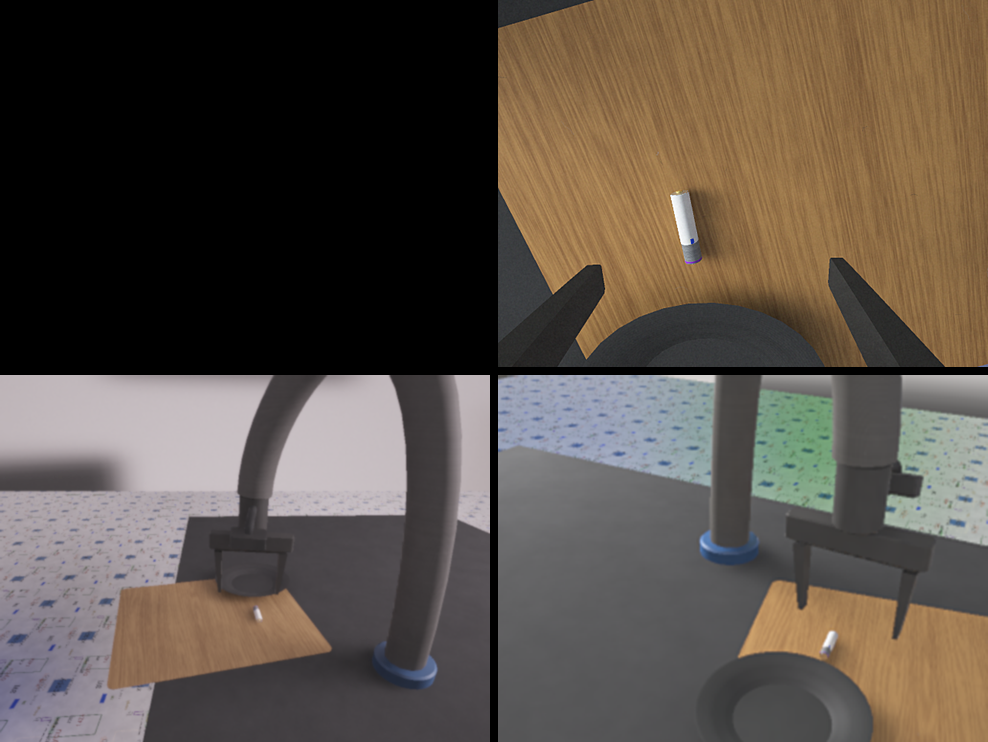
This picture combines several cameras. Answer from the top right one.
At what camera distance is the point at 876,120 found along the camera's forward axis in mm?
175

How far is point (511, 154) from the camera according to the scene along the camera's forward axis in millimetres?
168

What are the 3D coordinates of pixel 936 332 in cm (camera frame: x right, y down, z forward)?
(13.9, 10.7, 21.6)

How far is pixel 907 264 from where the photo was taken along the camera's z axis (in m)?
0.201

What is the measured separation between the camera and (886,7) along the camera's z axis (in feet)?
0.528

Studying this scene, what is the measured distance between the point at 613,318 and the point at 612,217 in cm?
7.1

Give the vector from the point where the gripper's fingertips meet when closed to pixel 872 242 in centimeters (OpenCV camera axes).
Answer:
(9.6, -0.4, 5.7)

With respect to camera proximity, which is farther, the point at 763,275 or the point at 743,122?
the point at 763,275

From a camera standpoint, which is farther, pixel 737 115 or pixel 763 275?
pixel 763 275

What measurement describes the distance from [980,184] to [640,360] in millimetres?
247

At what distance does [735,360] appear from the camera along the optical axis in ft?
0.678

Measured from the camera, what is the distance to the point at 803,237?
19.1cm

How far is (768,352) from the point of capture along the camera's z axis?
201 millimetres

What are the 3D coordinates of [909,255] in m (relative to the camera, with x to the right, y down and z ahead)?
(0.110, 0.047, 0.199)

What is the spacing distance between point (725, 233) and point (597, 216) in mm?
78

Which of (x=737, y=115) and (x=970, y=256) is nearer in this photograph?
(x=737, y=115)

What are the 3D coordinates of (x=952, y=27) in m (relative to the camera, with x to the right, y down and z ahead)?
(0.115, -0.086, 0.165)

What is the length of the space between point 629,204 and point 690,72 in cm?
8.4

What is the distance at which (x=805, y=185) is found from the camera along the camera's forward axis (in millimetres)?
183

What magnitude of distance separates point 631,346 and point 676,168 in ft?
0.382

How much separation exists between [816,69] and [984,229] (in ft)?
0.503

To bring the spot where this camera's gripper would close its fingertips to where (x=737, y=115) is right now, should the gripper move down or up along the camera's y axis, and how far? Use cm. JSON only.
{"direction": "up", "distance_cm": 8.0}

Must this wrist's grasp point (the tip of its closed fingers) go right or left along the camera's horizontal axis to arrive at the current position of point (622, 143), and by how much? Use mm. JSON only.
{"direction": "left", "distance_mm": 56}

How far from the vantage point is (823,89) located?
0.556ft

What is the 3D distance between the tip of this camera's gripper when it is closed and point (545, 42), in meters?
0.147
